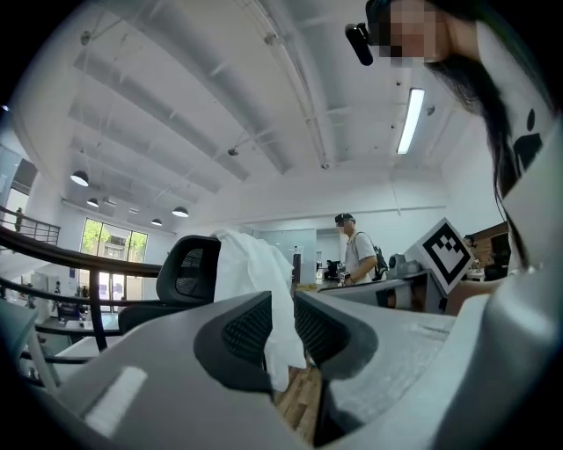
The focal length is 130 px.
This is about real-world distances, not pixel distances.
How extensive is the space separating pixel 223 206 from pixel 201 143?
2.249 meters

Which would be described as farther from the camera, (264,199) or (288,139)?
(264,199)

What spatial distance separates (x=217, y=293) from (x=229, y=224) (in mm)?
4348

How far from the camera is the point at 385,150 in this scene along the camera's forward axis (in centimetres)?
223.3

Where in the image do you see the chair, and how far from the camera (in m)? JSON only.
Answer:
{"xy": [190, 273], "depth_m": 0.254}

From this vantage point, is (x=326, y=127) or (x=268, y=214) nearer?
(x=326, y=127)

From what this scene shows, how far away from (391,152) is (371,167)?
560mm

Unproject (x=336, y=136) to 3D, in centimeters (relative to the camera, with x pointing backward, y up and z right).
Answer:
(-225.9, 180.5, 106.7)

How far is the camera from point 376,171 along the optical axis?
253.0 centimetres

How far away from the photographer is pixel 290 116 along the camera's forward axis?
6.631 ft

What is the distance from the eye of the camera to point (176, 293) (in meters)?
0.220

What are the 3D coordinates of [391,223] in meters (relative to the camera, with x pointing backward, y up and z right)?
(-2.252, 0.058, 2.176)

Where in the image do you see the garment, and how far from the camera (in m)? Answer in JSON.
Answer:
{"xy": [254, 273], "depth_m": 0.224}

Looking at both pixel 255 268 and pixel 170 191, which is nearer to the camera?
pixel 255 268

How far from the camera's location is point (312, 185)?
317.5 centimetres

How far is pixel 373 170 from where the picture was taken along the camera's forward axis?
2.571 meters

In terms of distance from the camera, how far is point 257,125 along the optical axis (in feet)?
7.471

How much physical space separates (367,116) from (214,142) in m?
3.330

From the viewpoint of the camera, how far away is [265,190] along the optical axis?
12.456 ft
